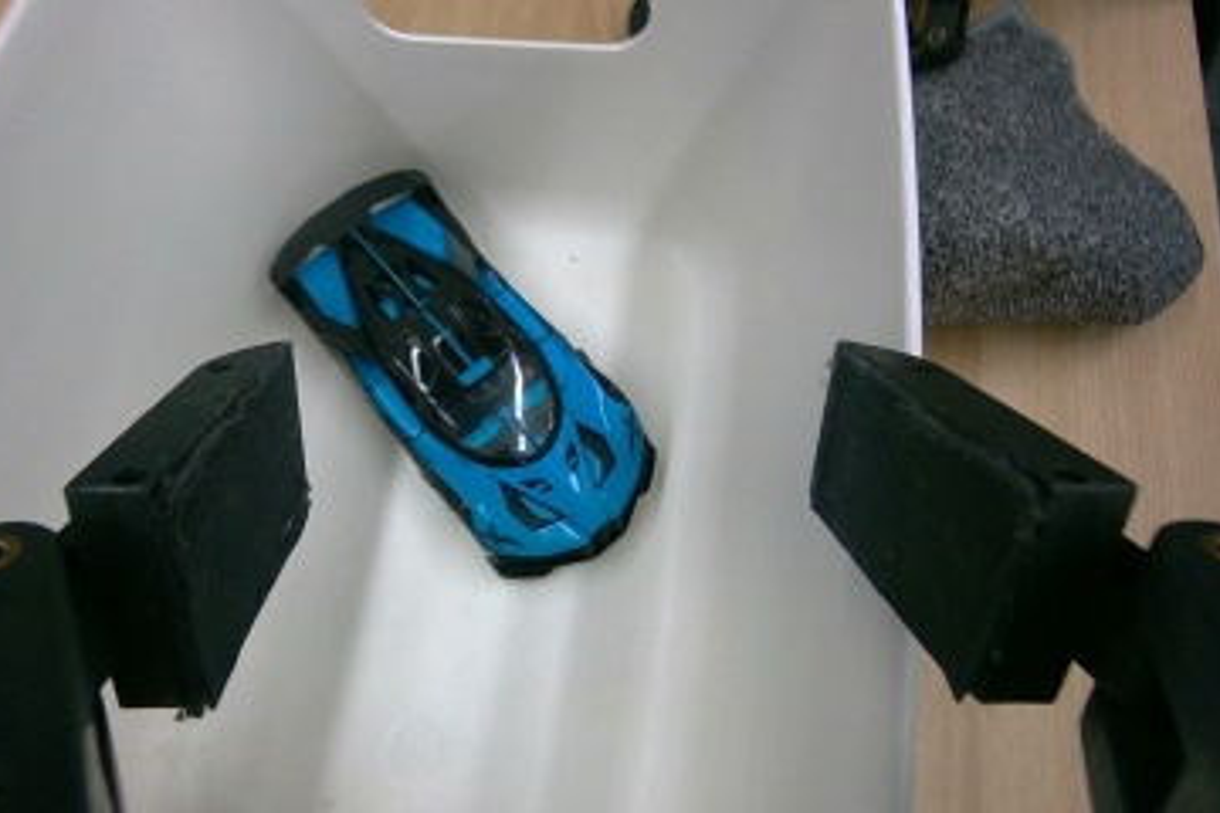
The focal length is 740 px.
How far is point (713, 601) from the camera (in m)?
0.23
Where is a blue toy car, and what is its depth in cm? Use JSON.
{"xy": [513, 425], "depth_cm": 23.1}
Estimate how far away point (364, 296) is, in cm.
24.8
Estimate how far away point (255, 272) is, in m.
0.24
